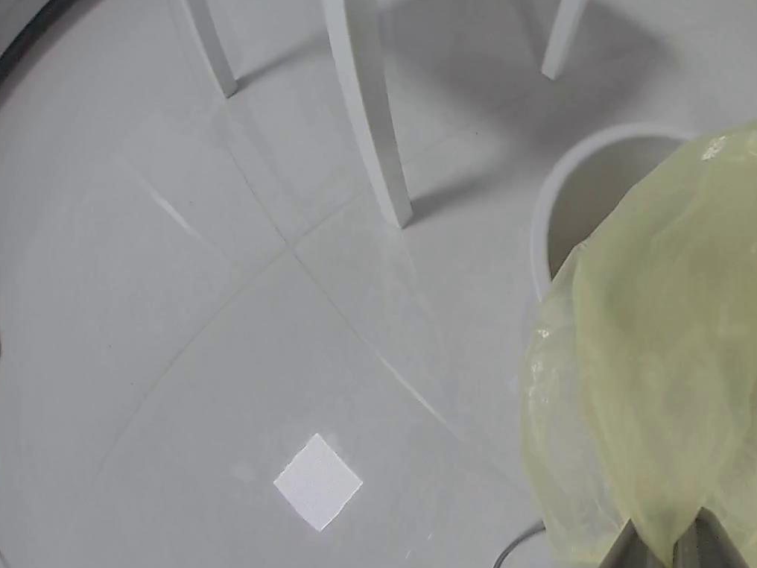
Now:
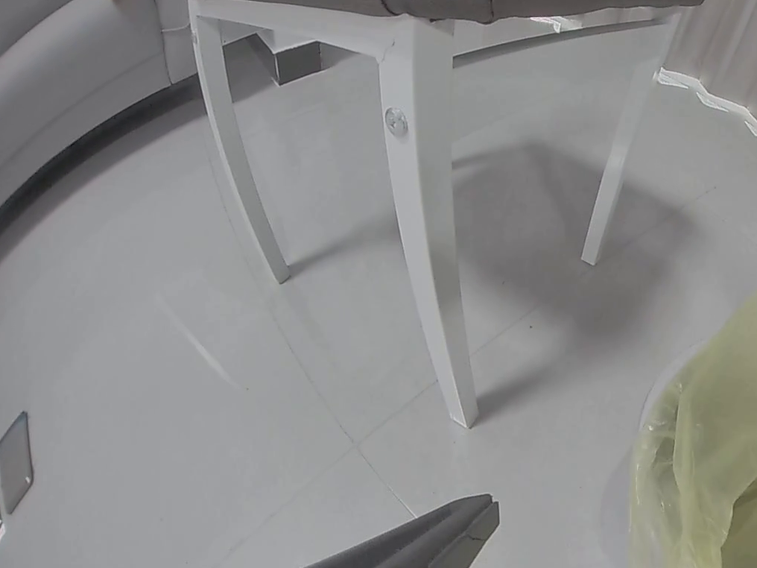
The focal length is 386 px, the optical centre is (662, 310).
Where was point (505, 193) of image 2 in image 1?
[469, 3]
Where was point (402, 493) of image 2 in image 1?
[332, 292]
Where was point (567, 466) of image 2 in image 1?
[498, 271]
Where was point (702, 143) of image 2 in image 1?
out of view
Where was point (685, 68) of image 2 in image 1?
out of view
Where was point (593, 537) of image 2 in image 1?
[516, 343]
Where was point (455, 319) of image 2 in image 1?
[377, 89]
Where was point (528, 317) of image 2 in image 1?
[476, 125]
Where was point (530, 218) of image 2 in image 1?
[492, 29]
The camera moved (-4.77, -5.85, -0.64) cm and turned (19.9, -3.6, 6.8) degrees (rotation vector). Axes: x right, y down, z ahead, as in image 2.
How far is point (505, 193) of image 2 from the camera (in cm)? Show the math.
Match in image 1: (469, 3)
Lens distortion: too large to triangulate
Depth ≈ 68.4 cm
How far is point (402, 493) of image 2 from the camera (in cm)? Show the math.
Match in image 1: (332, 292)
Lens distortion: too large to triangulate
Depth ≈ 34.6 cm
